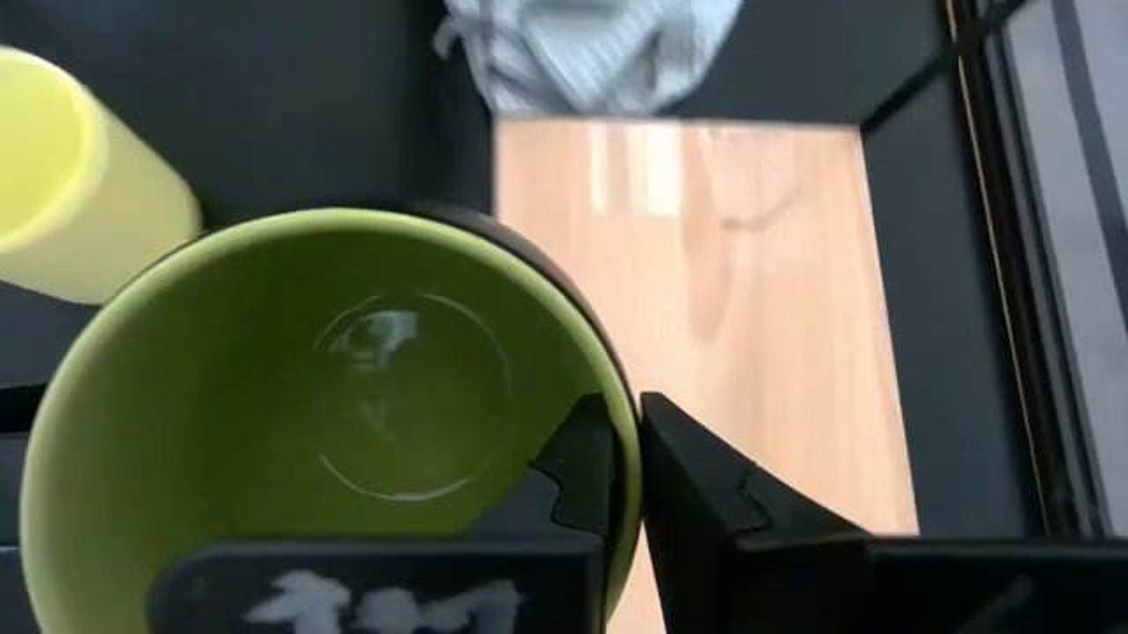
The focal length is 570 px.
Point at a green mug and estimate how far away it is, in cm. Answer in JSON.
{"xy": [319, 386], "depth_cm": 13.9}
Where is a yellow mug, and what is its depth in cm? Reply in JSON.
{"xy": [99, 212], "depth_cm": 22.2}
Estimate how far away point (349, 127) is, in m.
0.33
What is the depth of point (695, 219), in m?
0.29
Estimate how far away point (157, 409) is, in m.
0.10
